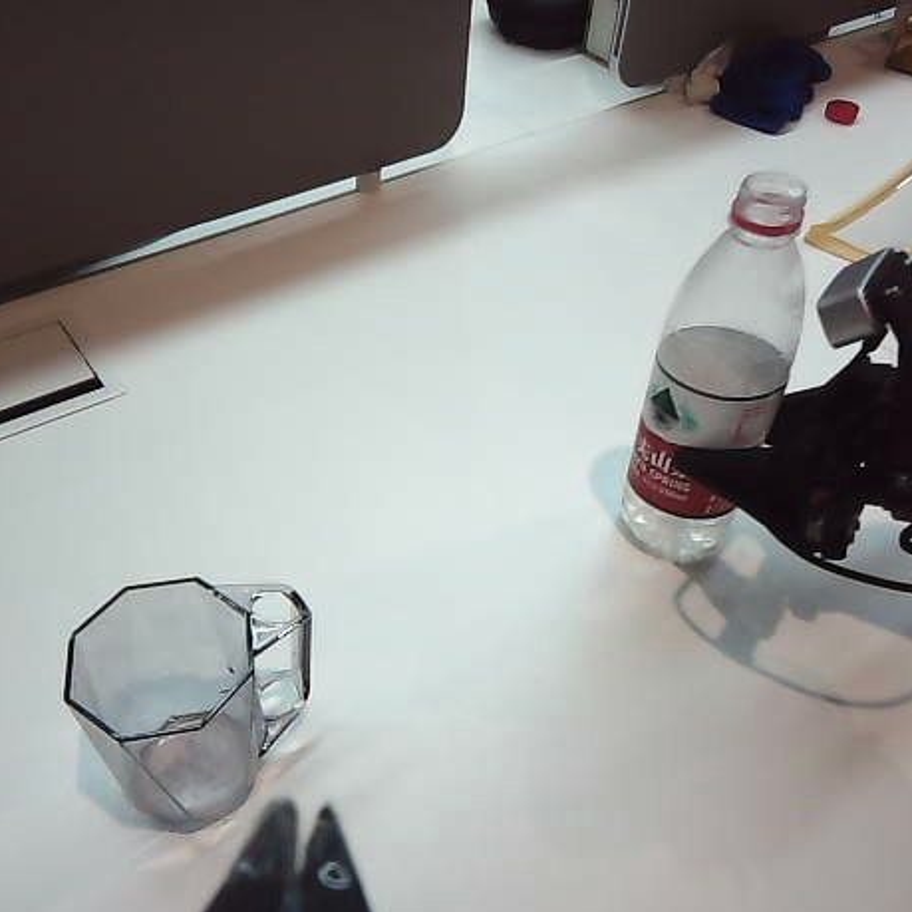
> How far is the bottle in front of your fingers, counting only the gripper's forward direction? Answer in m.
0.344
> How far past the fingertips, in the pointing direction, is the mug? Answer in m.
0.288
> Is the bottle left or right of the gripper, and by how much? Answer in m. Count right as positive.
+0.167
